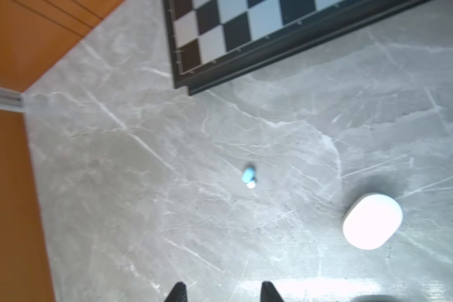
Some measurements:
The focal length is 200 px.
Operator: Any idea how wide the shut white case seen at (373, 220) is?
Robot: 5.9 cm
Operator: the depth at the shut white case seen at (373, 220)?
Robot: 21.0 cm
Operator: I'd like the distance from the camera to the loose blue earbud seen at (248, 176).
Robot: 28.1 cm
